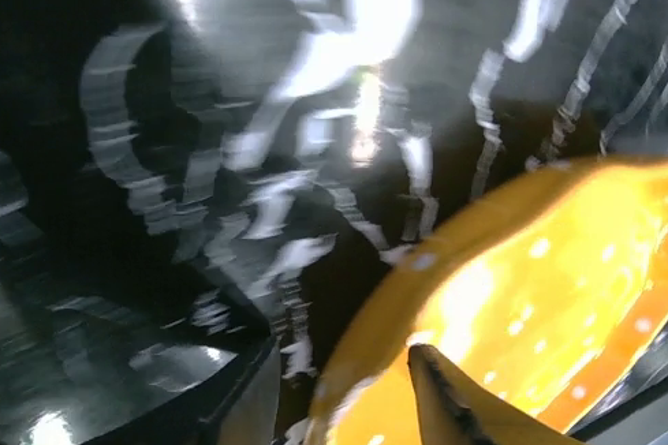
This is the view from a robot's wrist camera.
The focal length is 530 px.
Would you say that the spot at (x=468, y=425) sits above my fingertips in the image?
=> no
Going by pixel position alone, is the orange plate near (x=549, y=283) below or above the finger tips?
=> above
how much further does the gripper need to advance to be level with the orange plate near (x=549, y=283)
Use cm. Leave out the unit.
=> 4.7
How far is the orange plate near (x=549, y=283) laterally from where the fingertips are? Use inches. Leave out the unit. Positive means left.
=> -2.9
